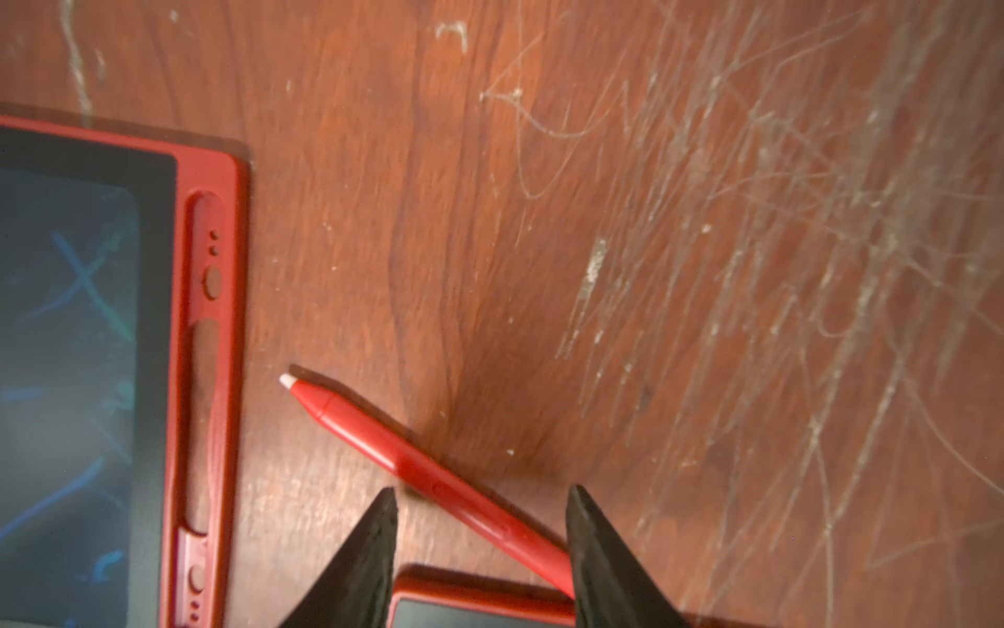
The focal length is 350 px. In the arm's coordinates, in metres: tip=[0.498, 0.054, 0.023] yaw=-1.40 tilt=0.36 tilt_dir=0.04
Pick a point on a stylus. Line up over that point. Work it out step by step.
Stylus: pixel (412, 463)
Where the gripper would land: (489, 500)
Gap right in the picture: about -0.021 m
Gap up in the picture: about 0.011 m
Picture right, in the arm's axes = (cos(yaw), sin(yaw)) = (cos(-1.40), sin(-1.40)) = (0.170, -0.985)
Picture up, in the arm's axes = (-sin(yaw), cos(yaw)) = (0.985, 0.170)
Move = gap right * picture right + gap up * picture up = -0.021 * (0.170, -0.985) + 0.011 * (0.985, 0.170) = (0.007, 0.023) m
Goal = tip + move = (0.498, 0.054) + (0.007, 0.023) = (0.505, 0.077) m
Length of the move = sqrt(0.007^2 + 0.023^2) = 0.024 m
Lined up to begin with (within 0.02 m)? 0.024 >= 0.02, so no
